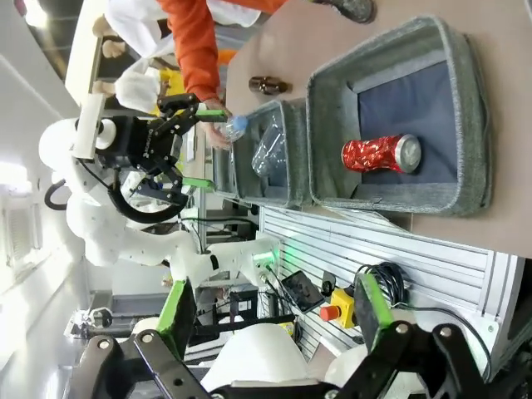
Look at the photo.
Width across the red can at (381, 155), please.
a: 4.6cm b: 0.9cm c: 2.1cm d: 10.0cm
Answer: a
